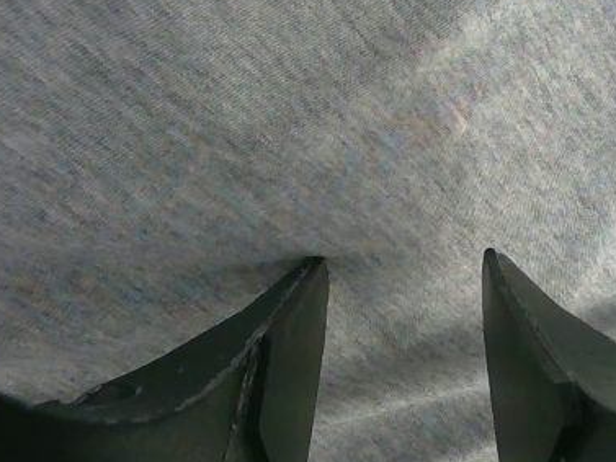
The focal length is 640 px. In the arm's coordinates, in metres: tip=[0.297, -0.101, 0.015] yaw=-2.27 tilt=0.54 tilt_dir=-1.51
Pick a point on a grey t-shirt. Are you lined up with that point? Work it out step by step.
Grey t-shirt: at (206, 41)
Spot straight below the gripper: (385, 251)
Gap right in the image ≈ -0.035 m
Gap up in the image ≈ 0.057 m
Image right, in the arm's axes = (cos(yaw), sin(yaw)) = (cos(-2.27), sin(-2.27)) = (-0.644, -0.765)
Image up, in the arm's axes = (-sin(yaw), cos(yaw)) = (0.765, -0.644)
Move = gap right × image right + gap up × image up = -0.035 × (-0.644, -0.765) + 0.057 × (0.765, -0.644) = (0.066, -0.010) m
Goal = tip + move = (0.297, -0.101) + (0.066, -0.010) = (0.363, -0.111) m
Length of the move = √(0.066² + (-0.010)²) = 0.067 m
Lined up (within 0.02 m)? 0.067 ≥ 0.02, so no
